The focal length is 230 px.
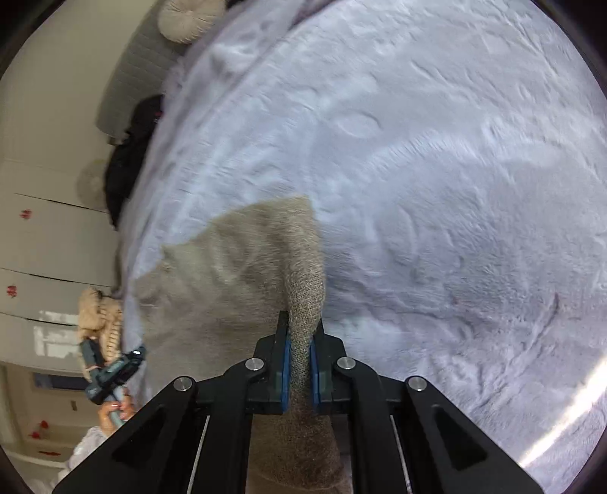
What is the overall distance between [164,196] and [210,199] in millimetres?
132

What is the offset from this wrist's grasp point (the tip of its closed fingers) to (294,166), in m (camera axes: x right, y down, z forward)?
(-0.003, -0.093, 0.004)

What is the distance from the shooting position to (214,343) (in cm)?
16.2

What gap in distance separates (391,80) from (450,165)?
0.066 metres

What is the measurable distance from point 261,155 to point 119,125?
1.750 metres

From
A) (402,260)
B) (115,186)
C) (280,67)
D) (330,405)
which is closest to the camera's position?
(330,405)

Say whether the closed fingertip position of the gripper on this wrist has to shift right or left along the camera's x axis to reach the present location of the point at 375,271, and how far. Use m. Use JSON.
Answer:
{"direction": "right", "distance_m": 0.031}

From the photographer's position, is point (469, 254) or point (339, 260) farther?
point (339, 260)

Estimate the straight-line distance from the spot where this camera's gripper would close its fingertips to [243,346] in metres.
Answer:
0.045

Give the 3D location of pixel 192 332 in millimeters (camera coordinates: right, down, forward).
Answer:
(-92, 63, 182)

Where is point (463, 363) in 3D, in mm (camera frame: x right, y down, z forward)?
(63, 39, 66)

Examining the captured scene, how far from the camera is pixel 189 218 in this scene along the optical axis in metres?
0.218

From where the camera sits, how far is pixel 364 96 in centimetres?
10.6

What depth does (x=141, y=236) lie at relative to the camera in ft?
1.467

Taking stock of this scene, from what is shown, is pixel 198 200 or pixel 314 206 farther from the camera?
pixel 198 200

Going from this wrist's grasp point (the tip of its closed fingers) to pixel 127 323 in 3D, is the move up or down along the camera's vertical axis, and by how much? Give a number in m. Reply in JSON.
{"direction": "down", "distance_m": 0.151}

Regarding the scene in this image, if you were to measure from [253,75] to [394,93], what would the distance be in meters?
0.184

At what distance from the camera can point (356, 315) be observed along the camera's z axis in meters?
0.100

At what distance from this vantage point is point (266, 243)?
0.131 metres

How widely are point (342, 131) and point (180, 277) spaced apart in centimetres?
17.8

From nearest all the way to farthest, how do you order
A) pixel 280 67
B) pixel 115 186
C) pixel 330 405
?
pixel 330 405
pixel 280 67
pixel 115 186

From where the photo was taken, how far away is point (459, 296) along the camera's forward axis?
0.224 feet

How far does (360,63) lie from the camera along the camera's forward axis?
0.356 ft

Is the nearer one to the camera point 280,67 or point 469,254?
point 469,254

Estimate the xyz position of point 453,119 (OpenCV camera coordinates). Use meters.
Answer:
(0.069, -0.062, 0.072)

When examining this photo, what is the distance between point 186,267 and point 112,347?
73.0cm

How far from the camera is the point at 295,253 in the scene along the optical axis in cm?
11.0
